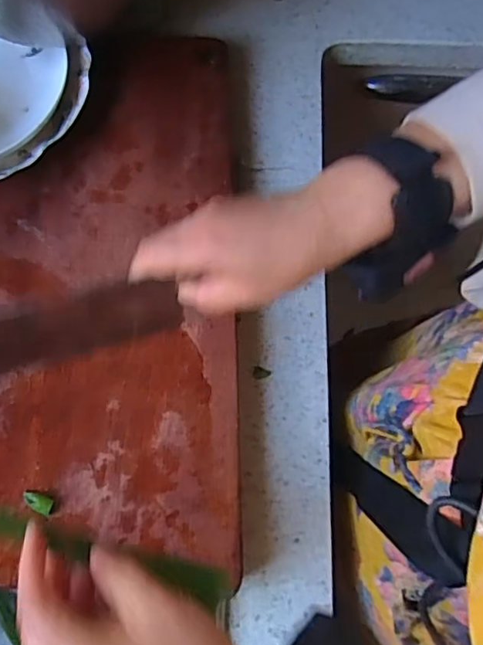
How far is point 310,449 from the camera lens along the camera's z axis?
0.495 metres

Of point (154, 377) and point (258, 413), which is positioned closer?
point (154, 377)

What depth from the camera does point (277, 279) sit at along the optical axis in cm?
33.8

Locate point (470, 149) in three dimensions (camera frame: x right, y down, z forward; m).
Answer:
(0.120, -0.100, 0.327)

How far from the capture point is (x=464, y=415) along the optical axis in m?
0.367

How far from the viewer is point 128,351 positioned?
1.478ft

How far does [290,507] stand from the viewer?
0.483 metres

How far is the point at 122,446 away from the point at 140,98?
31.8 centimetres

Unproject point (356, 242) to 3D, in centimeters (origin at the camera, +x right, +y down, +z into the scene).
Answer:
(6.0, -5.0, 33.2)

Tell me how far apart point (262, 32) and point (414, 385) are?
40.3 cm

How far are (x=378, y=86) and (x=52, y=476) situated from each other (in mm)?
596

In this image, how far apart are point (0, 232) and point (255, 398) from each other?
0.265 metres

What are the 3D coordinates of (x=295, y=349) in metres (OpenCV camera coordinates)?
(0.038, 0.016, 0.512)

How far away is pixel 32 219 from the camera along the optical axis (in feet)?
1.509

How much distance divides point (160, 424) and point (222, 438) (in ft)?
0.161

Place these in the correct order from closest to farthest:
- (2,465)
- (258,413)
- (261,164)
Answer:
(2,465), (258,413), (261,164)

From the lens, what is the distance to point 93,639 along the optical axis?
0.268 meters

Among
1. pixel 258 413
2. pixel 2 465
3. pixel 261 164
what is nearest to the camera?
pixel 2 465

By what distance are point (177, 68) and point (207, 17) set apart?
0.098 meters

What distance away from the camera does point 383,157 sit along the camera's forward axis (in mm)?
330

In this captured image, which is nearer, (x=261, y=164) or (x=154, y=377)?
(x=154, y=377)

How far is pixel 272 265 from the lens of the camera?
1.094ft
